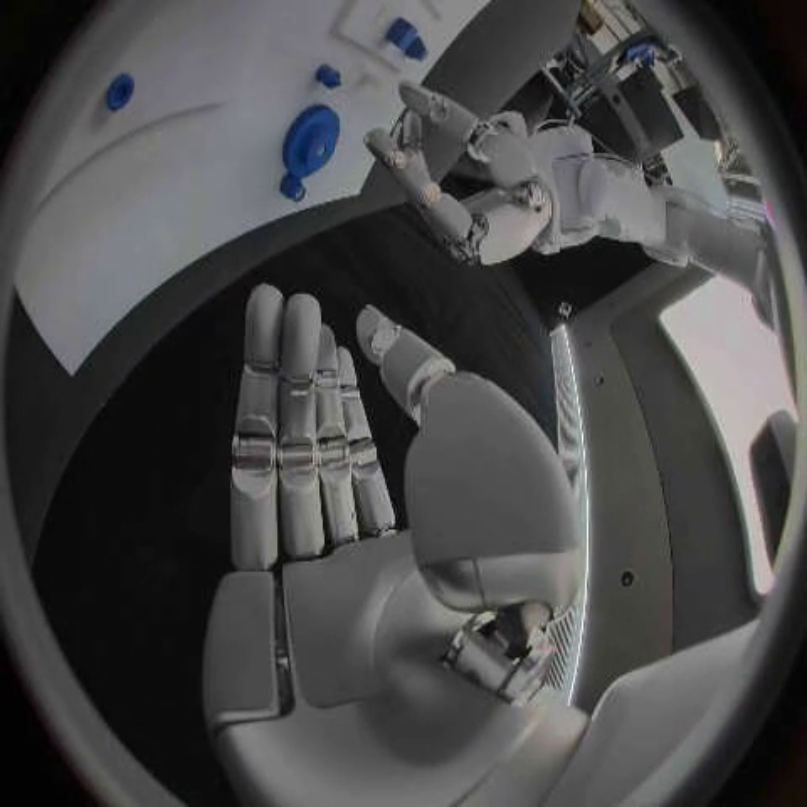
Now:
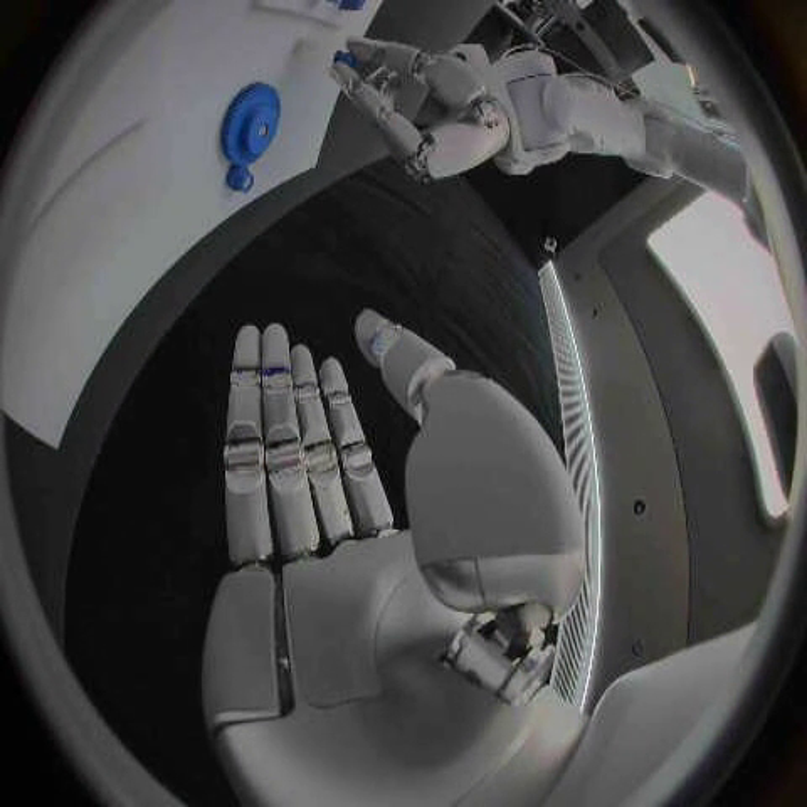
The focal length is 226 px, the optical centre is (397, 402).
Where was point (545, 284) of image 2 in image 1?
[556, 347]
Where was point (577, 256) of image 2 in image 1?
[590, 324]
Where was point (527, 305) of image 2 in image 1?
[536, 363]
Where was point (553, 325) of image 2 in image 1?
[560, 387]
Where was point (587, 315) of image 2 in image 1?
[594, 381]
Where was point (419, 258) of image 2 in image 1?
[439, 299]
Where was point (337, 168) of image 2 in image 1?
[377, 199]
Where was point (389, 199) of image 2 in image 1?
[417, 237]
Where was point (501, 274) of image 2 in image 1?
[515, 330]
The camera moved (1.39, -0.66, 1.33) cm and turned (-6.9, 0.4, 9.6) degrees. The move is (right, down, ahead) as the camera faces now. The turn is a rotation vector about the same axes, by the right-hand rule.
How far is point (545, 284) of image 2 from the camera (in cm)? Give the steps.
Same point in image 1: (556, 347)
Lens distortion: too large to triangulate
Depth by eye ≈ 213.5 cm
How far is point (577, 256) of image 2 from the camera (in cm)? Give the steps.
Same point in image 1: (590, 324)
Lens distortion: too large to triangulate
Depth by eye ≈ 185.2 cm
